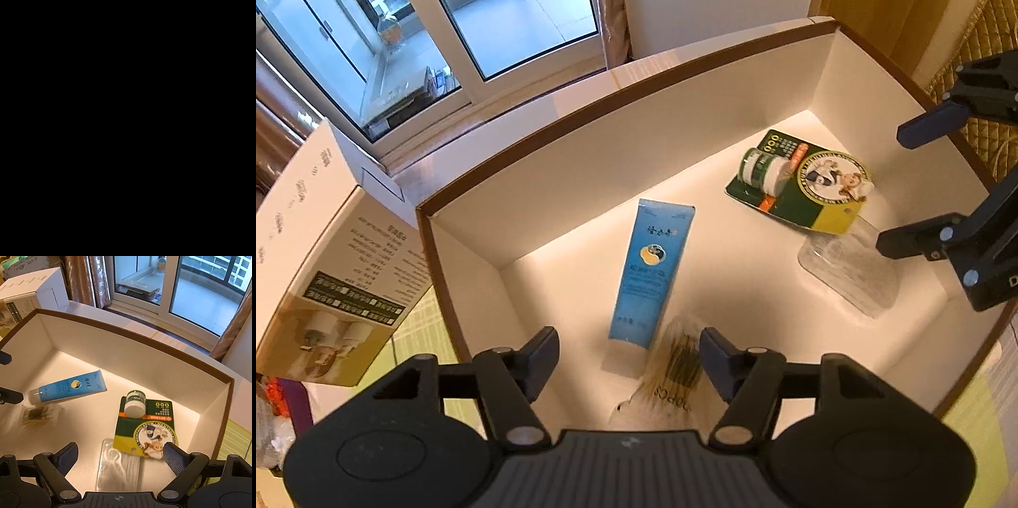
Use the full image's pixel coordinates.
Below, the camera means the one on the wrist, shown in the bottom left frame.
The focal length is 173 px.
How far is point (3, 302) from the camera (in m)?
0.276
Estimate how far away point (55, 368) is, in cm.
33.4
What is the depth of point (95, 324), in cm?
22.8
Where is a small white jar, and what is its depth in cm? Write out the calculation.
Pixel: (135, 405)
Edges: (134, 389), (134, 418)
Apparent size = 418 - 389 = 29 px
Actual size ≈ 4.3 cm
Depth = focal length × actual size / apparent size = 173 × 4.3 / 29 = 25.7 cm
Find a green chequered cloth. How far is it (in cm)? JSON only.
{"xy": [242, 447], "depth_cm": 24.8}
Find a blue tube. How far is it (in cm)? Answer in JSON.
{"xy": [71, 387], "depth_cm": 29.4}
